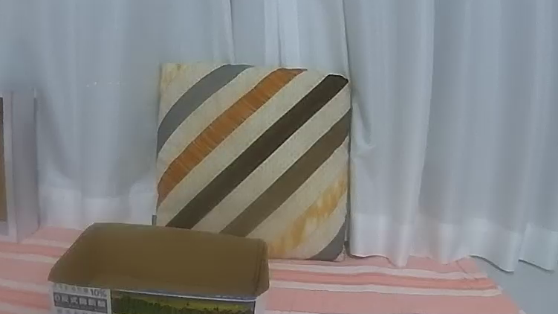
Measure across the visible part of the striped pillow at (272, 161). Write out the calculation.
Actual span ≈ 38.8 cm
Edges: (158, 155), (348, 166)
Apparent span = sqrt((348 - 158)^2 + (166 - 155)^2) = 190 px
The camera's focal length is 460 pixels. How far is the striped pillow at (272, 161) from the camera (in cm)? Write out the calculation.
Distance from the camera = focal length * actual span / apparent span = 460 * 38.8 / 190 = 93.9 cm
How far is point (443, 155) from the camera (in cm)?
86.6
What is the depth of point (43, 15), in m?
0.86
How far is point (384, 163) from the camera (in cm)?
88.5
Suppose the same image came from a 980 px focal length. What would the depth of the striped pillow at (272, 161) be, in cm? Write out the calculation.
Distance from the camera = focal length * actual span / apparent span = 980 * 38.8 / 190 = 200.1 cm
